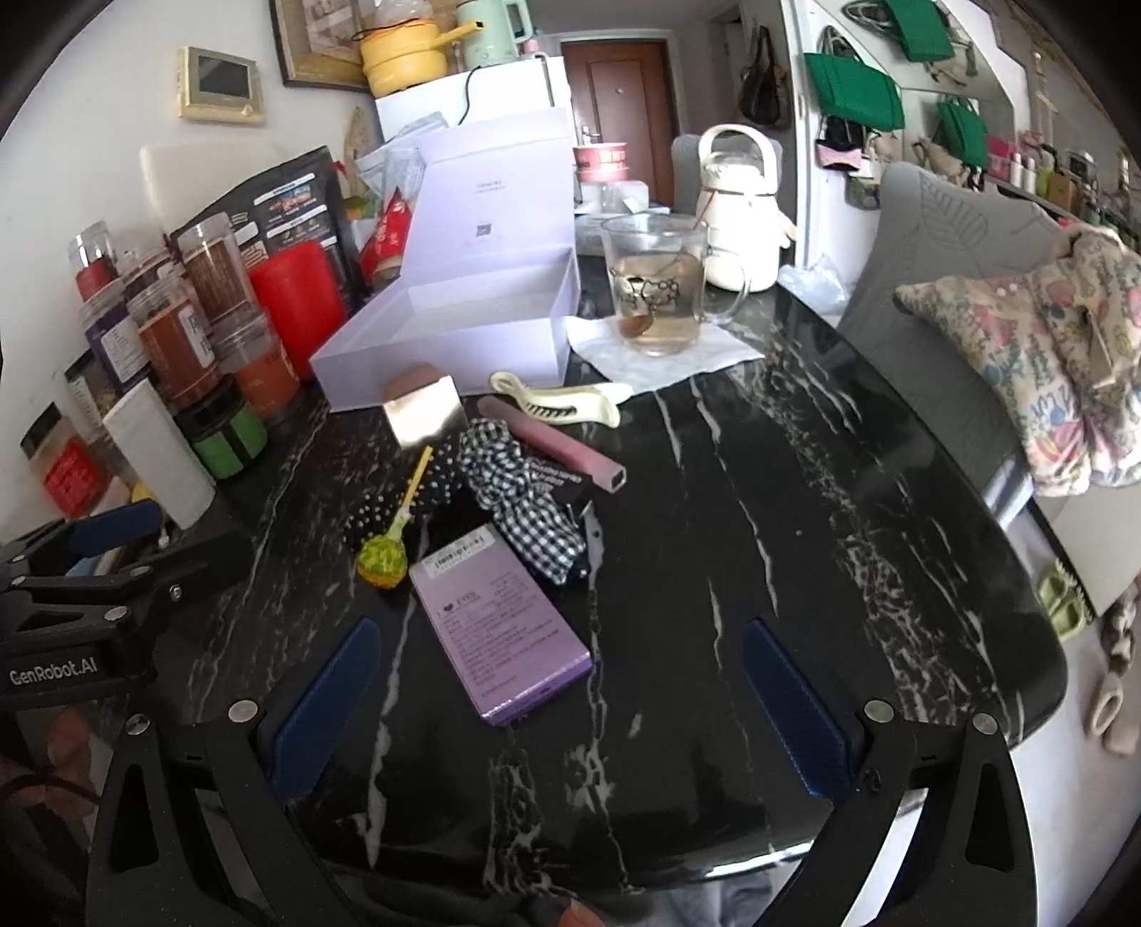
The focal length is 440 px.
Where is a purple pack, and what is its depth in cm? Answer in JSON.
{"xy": [513, 652], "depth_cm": 17.0}
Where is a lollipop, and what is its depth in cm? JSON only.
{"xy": [382, 565], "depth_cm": 20.7}
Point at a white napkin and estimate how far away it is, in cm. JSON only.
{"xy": [596, 339], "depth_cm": 38.1}
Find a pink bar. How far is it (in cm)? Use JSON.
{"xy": [607, 474], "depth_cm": 24.1}
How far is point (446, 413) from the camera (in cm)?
25.3
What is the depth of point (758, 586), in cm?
19.1
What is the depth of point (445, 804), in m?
0.138
